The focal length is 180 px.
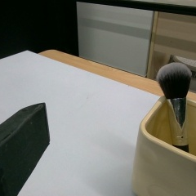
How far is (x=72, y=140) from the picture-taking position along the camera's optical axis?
0.294 metres

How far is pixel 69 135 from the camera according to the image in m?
0.303

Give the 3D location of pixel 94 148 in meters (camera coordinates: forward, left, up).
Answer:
(0.277, 0.005, -0.079)

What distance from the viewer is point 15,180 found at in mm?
67

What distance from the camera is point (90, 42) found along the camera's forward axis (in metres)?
1.807

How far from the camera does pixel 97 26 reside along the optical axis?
1.665 metres

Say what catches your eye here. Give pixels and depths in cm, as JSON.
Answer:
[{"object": "cream cup", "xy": [171, 163], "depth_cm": 14.2}, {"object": "makeup brush", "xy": [175, 87], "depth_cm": 17.4}]

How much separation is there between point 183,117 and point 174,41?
1.290m

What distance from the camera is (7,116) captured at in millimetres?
351

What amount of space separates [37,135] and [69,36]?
161.3 cm

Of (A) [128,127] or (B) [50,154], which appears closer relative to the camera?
(B) [50,154]

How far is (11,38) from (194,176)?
1349 millimetres

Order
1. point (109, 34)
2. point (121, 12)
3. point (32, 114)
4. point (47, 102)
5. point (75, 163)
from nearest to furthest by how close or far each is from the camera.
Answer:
point (32, 114), point (75, 163), point (47, 102), point (121, 12), point (109, 34)

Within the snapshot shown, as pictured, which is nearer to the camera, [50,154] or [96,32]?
[50,154]

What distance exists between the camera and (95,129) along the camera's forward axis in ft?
1.023

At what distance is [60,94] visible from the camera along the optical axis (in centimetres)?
40.7

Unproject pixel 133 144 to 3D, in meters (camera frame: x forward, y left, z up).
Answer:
(0.279, -0.057, -0.075)

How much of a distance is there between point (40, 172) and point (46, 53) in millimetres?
507
